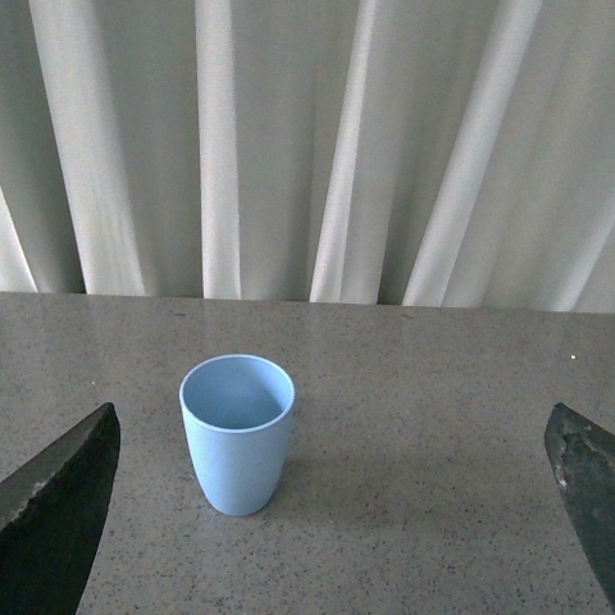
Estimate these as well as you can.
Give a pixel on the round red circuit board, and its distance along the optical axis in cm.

The camera can't see the round red circuit board from here.

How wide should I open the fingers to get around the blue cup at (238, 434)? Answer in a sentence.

It measures about 7.1 cm.

